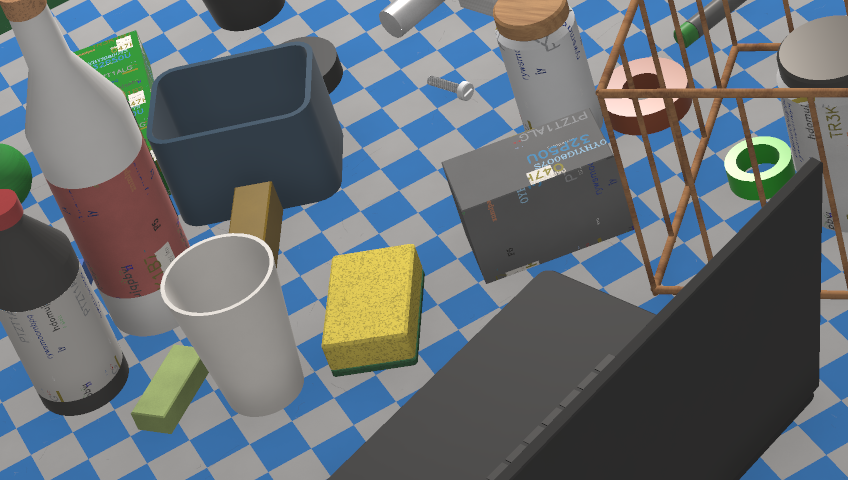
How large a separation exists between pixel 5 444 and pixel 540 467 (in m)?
0.584

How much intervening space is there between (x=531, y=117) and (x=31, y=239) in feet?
1.286

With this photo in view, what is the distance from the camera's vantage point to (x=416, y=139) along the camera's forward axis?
6.575 ft

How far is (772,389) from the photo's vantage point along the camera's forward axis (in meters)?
1.625

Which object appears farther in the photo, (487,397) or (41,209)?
(41,209)

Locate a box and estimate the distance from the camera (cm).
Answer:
(538, 195), 181.8 cm

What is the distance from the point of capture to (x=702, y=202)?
1.862 meters

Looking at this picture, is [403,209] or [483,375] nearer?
[483,375]

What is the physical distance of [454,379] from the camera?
5.824 feet

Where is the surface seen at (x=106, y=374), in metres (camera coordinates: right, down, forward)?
(-0.231, 0.098, 1.859)

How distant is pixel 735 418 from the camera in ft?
5.250

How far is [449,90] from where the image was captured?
6.653 feet

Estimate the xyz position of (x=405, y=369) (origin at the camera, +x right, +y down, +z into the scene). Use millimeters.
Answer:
(-13, 92, 1813)

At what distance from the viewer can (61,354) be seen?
182.9 cm

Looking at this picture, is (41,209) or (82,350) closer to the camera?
(82,350)

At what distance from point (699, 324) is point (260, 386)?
0.413m

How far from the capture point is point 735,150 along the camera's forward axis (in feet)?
6.121

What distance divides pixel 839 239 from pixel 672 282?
14.5 centimetres
